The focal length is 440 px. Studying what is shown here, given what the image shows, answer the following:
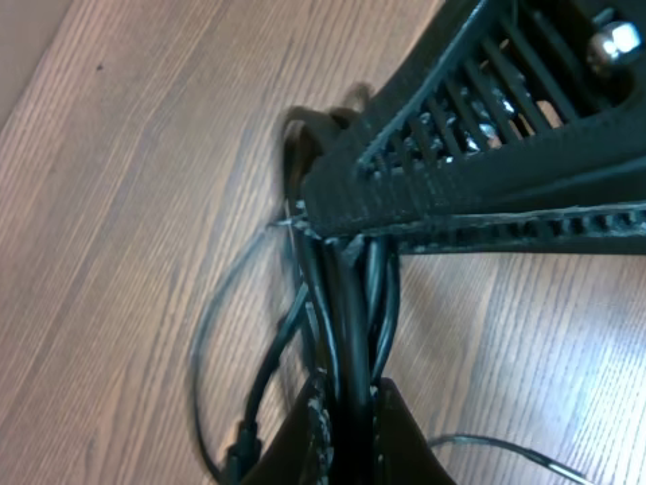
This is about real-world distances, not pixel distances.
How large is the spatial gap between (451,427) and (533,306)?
0.132m

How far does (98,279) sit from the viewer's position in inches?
18.23

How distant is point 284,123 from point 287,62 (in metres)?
0.069

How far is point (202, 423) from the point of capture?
423 mm

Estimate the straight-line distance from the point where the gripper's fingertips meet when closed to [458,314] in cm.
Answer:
32.3

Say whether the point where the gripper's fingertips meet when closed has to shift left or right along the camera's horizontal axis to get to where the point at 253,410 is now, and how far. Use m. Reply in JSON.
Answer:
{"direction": "left", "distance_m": 0.070}

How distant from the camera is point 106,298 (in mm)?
459

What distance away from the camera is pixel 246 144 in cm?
45.4

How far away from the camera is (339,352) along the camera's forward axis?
8.9cm

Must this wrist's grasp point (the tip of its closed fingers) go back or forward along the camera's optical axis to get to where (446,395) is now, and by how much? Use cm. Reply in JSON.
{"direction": "forward", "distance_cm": 29.2}

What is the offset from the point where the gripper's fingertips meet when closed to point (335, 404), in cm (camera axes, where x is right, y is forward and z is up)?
(-0.5, -0.8, 0.2)

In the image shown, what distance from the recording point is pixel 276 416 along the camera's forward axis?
0.409 metres

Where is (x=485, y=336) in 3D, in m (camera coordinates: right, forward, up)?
(0.148, 0.387, -0.085)

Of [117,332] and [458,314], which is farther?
[117,332]

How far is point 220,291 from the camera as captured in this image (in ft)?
1.436

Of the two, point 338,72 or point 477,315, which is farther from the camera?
point 338,72

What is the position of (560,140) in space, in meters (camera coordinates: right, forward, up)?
(0.037, 0.064, 0.016)

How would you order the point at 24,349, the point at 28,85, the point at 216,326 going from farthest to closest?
1. the point at 28,85
2. the point at 24,349
3. the point at 216,326

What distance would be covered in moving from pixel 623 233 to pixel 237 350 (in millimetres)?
390

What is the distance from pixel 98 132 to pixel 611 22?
51.7cm

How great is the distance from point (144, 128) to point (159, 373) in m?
0.252

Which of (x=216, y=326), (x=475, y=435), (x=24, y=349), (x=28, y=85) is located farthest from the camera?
(x=28, y=85)

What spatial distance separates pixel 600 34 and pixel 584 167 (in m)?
0.021

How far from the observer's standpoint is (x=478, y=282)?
0.394 metres

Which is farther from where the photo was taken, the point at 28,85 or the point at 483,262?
the point at 28,85

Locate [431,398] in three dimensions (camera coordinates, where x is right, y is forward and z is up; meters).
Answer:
(0.098, 0.388, -0.141)

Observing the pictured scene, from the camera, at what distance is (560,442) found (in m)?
0.364
